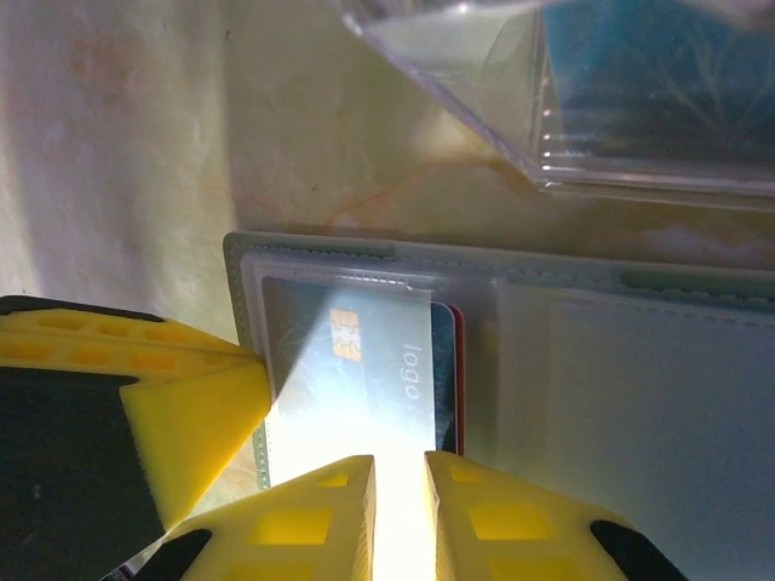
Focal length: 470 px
Q1. Is the blue card near (362,364) within 4 cm of the line the gripper points along?
a. No b. Yes
A1. b.

Q2. Moving left or right — which one takes the gripper toward the red card near (458,377)?
a. left b. right
A2. b.

